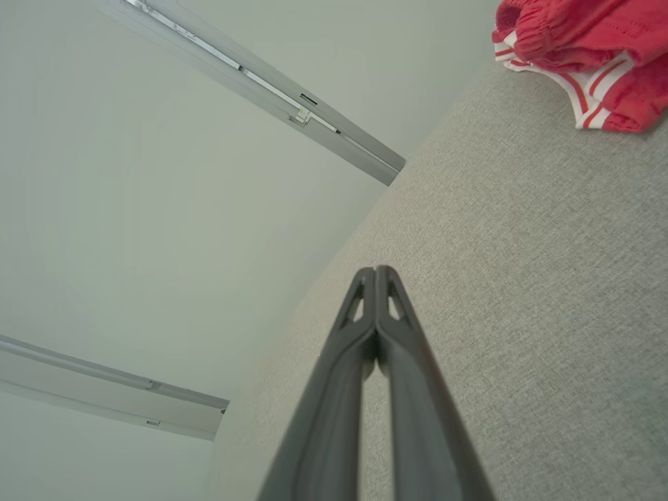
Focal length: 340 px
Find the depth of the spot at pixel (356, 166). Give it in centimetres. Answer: 68.0 cm
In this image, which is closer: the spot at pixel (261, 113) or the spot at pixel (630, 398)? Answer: The spot at pixel (630, 398)
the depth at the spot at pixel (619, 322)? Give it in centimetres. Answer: 14.2 cm
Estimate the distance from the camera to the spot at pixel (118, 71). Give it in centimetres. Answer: 58.5 cm
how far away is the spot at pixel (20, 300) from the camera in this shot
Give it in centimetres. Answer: 83.5 cm
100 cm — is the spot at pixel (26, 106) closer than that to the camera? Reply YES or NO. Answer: YES
